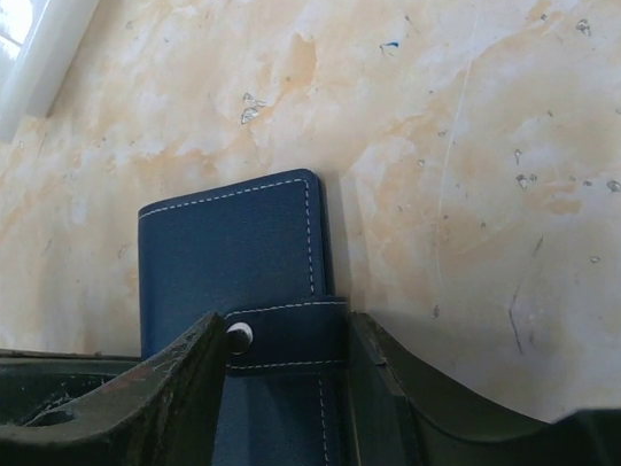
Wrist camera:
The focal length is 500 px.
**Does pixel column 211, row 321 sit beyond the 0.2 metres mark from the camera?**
no

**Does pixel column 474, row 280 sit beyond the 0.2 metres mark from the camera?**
no

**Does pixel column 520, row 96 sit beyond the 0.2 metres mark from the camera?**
no

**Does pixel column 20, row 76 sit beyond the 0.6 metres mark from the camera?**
no

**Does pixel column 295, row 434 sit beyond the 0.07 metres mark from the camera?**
yes

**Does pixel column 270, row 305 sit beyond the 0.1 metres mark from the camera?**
yes

